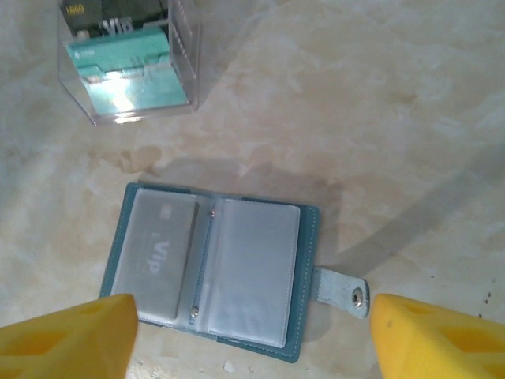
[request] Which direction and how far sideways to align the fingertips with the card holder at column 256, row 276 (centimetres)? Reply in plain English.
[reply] Measured sideways from the fingers, the position of the card holder at column 256, row 276 is 0.3 cm right.
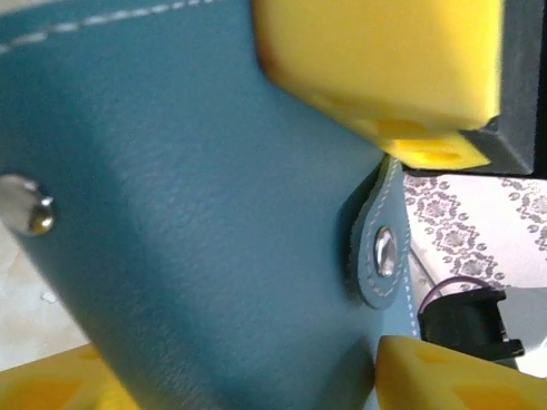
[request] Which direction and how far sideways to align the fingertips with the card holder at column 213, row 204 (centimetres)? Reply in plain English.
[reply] Measured sideways from the fingers, the position of the card holder at column 213, row 204 is 0.7 cm left.
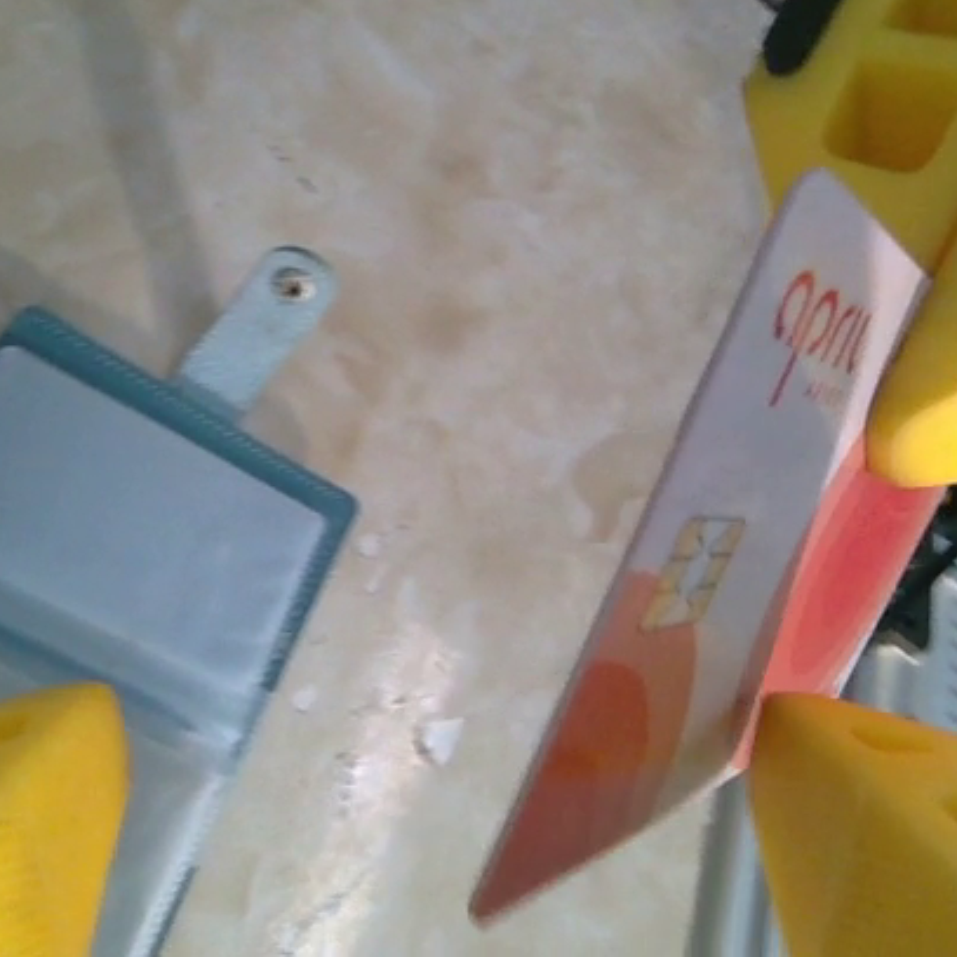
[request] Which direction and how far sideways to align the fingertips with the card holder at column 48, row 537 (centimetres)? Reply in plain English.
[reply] Measured sideways from the fingers, the position of the card holder at column 48, row 537 is 9.1 cm left.
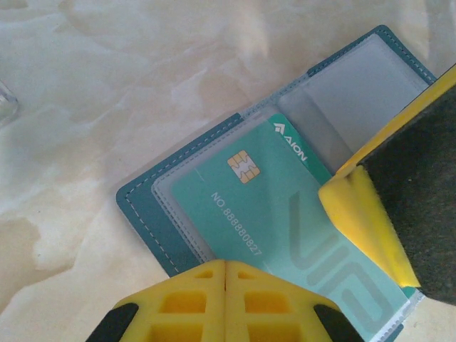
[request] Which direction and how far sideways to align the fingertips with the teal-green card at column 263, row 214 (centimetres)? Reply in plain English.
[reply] Measured sideways from the fingers, the position of the teal-green card at column 263, row 214 is 1.4 cm right.
